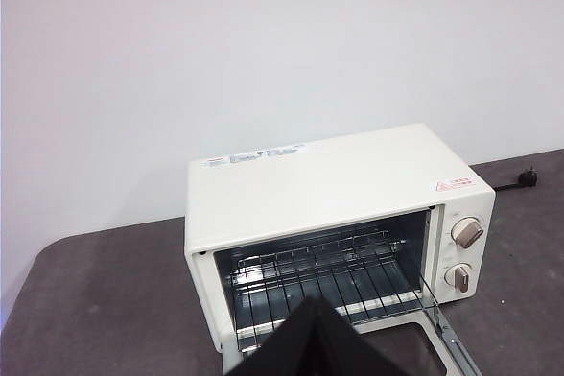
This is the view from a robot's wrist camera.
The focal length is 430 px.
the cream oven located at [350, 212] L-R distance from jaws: Right 3.9 centimetres
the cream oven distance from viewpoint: 48.5 centimetres
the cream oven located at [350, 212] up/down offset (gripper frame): Down 8.7 centimetres
